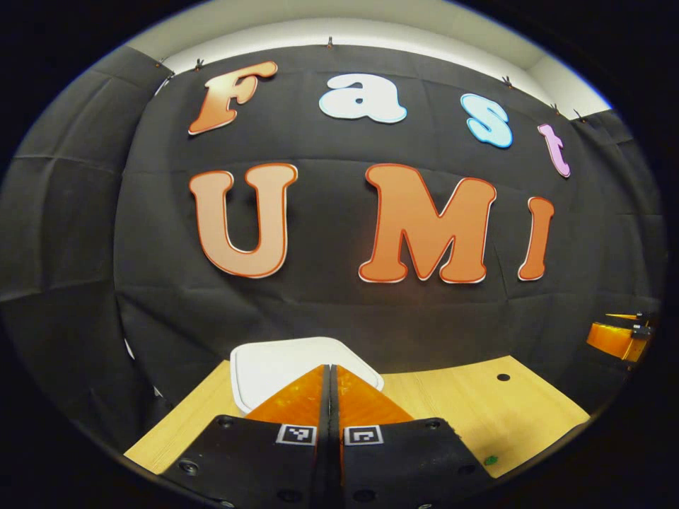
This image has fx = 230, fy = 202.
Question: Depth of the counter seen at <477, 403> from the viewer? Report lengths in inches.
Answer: about 18 inches

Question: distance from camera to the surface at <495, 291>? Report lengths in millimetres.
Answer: about 601 millimetres

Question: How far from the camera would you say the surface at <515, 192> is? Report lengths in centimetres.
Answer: about 53 centimetres

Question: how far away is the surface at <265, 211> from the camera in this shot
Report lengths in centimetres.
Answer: about 53 centimetres

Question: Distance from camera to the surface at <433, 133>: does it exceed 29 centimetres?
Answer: yes

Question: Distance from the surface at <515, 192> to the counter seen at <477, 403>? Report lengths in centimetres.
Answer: about 76 centimetres

